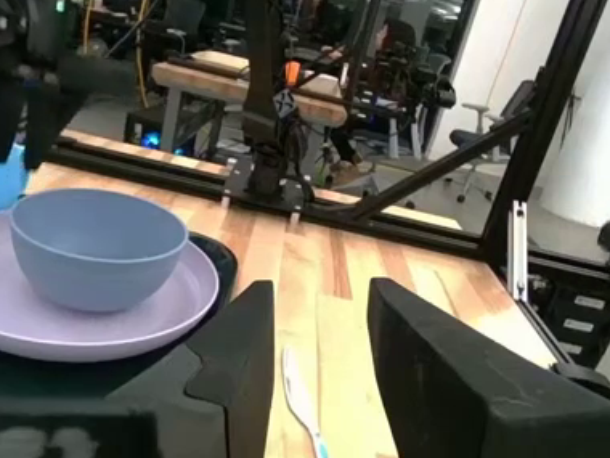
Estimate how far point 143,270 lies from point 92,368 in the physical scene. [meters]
0.084m

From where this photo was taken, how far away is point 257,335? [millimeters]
78mm

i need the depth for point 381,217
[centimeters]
84.9cm

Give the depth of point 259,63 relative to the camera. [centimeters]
67.0cm

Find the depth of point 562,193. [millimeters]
4095mm

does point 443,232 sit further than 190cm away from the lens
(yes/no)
no

